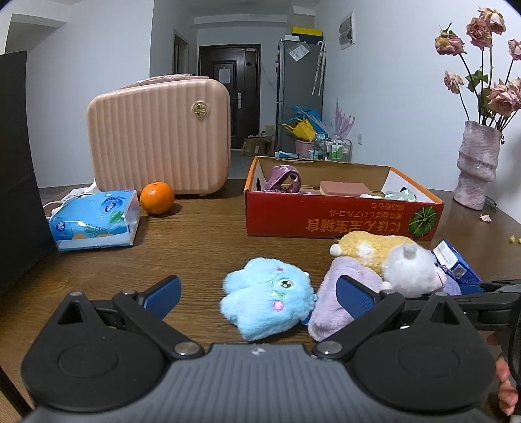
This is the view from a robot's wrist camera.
To guard the blue tissue packet at (94, 220) against a sideways collision with the blue plush toy, on which side of the blue tissue packet at (94, 220) should a bumper go, right or left?
Right
Would a leftward swipe starting at the blue tissue packet at (94, 220), as seen by the camera, head toward the blue plush toy?
No
If a marble started at the pink suitcase at (159, 137) and rolled straight toward the left edge of the photo, would it cross the photo's centre line?
No
